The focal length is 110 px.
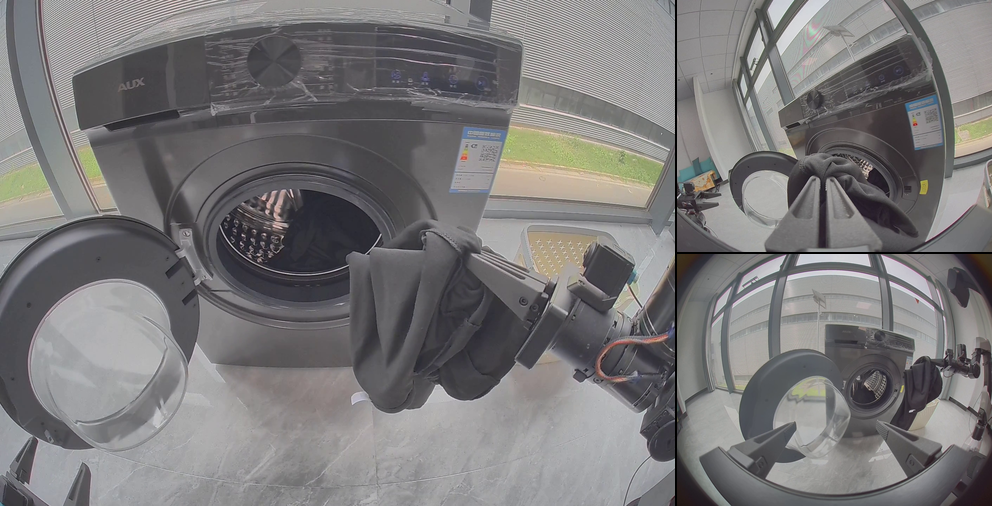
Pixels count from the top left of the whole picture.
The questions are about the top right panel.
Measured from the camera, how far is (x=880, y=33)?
0.646m

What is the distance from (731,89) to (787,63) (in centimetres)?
345.1

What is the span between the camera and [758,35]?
1.410 meters

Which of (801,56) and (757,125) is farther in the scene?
(757,125)

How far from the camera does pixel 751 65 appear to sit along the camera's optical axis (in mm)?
1711

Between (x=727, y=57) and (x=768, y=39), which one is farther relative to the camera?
(x=727, y=57)

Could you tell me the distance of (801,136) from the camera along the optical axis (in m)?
0.457

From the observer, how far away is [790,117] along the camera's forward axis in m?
0.448

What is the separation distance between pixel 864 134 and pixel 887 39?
2.634ft

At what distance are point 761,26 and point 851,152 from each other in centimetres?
223.5

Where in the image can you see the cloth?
(853, 188)

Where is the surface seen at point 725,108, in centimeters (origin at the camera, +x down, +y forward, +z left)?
(-52.7, 265.6, 364.5)

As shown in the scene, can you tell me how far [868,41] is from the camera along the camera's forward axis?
0.715 metres

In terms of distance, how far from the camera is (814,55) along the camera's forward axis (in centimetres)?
103.4

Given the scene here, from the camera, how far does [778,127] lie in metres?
2.006

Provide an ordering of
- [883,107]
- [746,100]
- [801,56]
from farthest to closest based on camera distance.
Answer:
[746,100], [801,56], [883,107]

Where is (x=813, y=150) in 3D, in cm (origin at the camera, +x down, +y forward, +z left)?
(10.4, 45.6, 8.5)

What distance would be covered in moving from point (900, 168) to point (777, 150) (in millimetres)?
2671
